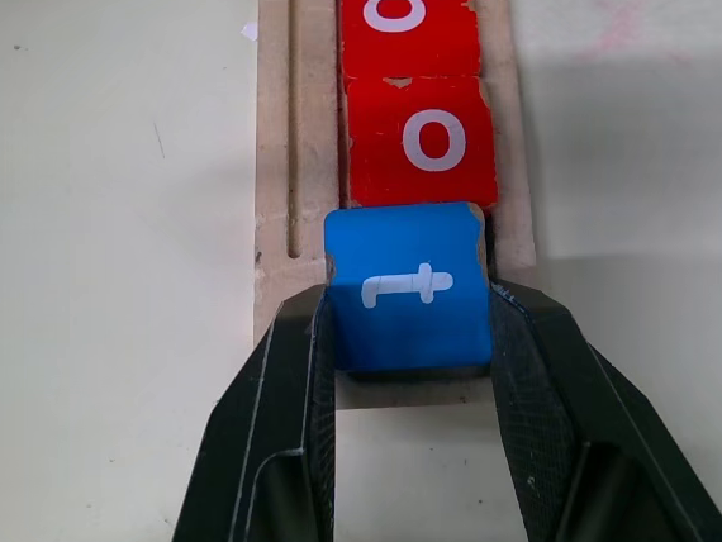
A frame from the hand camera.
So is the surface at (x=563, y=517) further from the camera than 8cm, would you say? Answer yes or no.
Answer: no
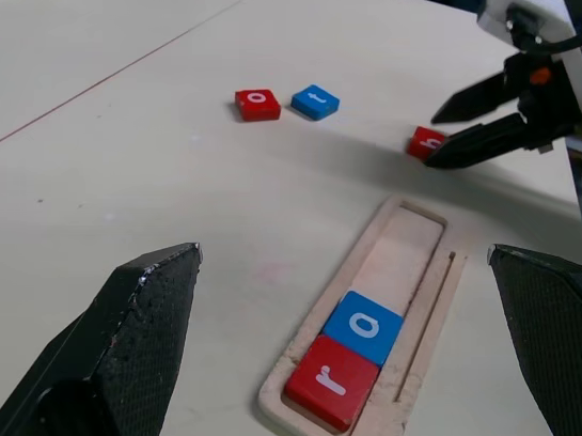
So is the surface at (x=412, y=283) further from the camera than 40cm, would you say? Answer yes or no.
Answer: no
